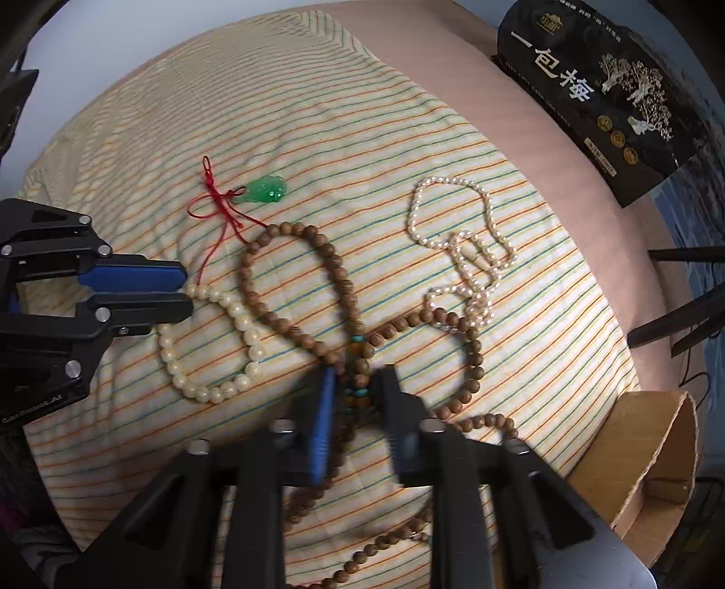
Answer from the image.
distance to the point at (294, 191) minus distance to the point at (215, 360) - 0.02 m
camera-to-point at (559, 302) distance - 0.13 m
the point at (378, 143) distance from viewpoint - 0.15 m
